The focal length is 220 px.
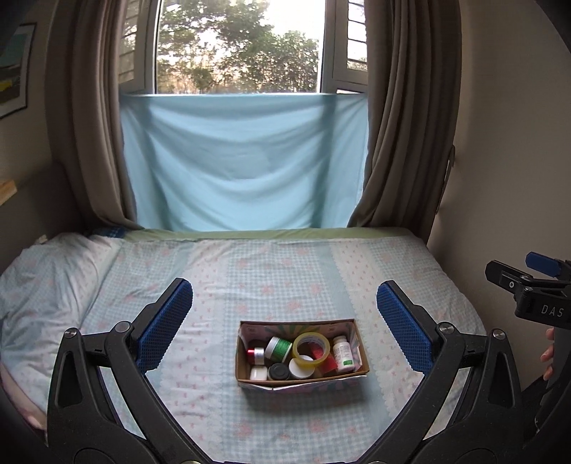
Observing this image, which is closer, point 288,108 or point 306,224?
point 288,108

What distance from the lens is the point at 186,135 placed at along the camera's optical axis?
95.1cm

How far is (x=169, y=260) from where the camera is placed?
32.17 inches

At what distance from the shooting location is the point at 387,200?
1.00 metres

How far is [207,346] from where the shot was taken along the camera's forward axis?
535mm

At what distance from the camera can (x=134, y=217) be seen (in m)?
1.06

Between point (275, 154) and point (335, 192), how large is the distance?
40.5 cm

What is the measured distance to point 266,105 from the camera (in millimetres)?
928

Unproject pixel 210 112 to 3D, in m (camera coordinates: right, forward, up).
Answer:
(-0.356, 0.913, 0.498)

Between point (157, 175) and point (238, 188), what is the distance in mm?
474

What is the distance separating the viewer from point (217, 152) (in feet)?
3.32

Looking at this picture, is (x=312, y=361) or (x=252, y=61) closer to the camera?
(x=312, y=361)

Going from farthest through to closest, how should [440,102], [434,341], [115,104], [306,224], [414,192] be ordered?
[306,224] > [414,192] > [440,102] > [115,104] > [434,341]

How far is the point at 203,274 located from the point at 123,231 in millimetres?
573

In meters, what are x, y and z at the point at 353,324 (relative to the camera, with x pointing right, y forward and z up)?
(0.187, 0.534, -0.292)

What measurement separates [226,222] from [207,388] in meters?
0.91

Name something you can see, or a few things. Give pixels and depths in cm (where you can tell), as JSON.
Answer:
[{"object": "pillow", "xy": [47, 278]}, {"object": "red-banded jar", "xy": [254, 353], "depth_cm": 48.0}, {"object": "green-labelled jar", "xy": [279, 348], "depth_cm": 49.5}, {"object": "yellow tape roll", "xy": [310, 350], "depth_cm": 54.6}, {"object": "bed", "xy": [285, 264], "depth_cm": 85.1}, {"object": "black lid", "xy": [278, 371], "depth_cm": 45.4}]

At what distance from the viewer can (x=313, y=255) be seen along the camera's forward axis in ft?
2.94
